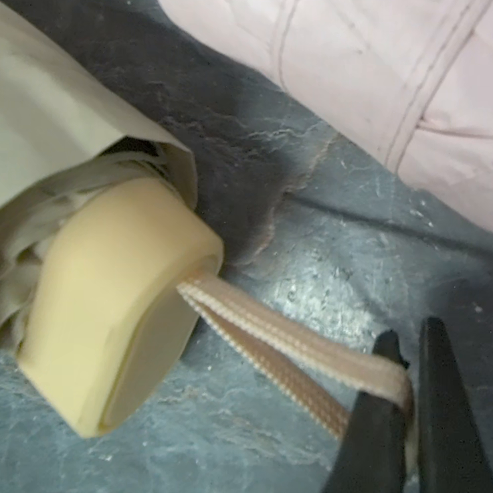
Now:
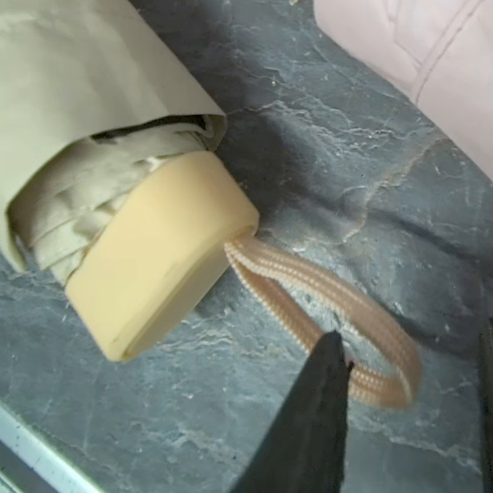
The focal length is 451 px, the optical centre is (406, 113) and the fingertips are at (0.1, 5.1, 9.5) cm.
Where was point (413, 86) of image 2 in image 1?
[274, 73]
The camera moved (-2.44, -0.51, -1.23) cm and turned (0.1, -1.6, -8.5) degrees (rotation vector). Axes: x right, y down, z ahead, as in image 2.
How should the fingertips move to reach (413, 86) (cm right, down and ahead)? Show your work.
Same point in image 1: (274, 73)
Lens distortion: small
With the camera's turn undone = (274, 73) rotated by (-0.1, 1.6, 8.5) degrees = (295, 56)
Parallax in x = 295 − 413 = -118 px
Pixels from centre = 295 − 406 = -111 px
Depth = (focal length × move right − pixels from centre × move ahead) ÷ parallax = (451 × (-2.44) − (-111) × (-1.23)) ÷ (-118) = (-1100.44 − 136.53) ÷ (-118) = -1236.97 ÷ (-118) = 10.5 cm
Right of the camera = (x − centre x) × depth ÷ focal length = (413 − 406) × 10.5 ÷ 451 = 0.2 cm
Down from the camera = (y − centre y) × depth ÷ focal length = (86 − 113) × 10.5 ÷ 451 = -0.6 cm
From the fingertips = (right, down, depth) − fingertips = (0.2, -0.6, 10.5) − (0.1, 5.1, 9.5) = (0.1, -5.7, 1.0) cm
Would the fingertips close on that exact spot? no
